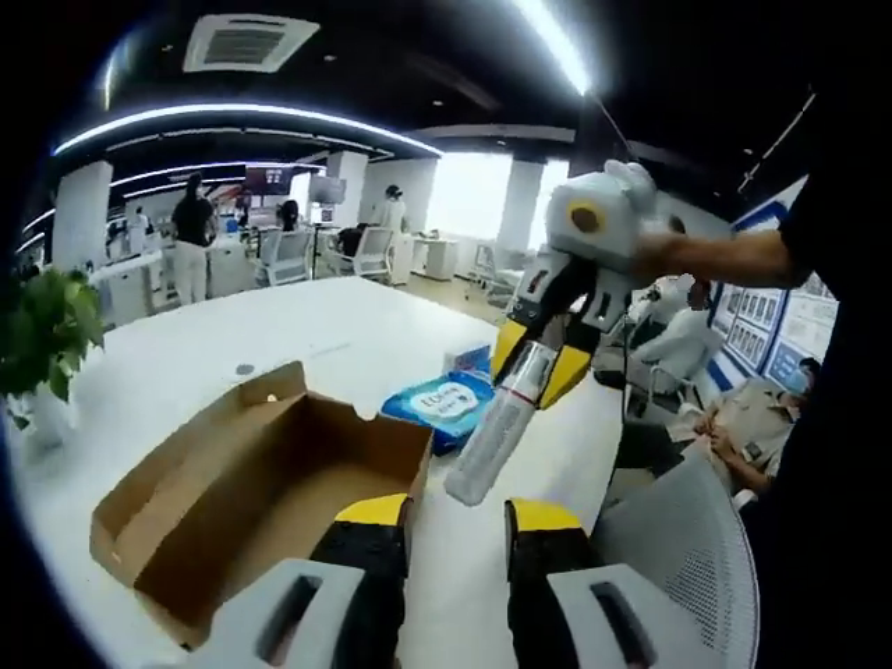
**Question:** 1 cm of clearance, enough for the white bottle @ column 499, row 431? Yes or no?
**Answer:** No

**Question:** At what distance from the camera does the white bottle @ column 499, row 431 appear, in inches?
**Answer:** 7.3 in

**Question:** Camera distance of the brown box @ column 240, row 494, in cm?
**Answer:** 19.3 cm

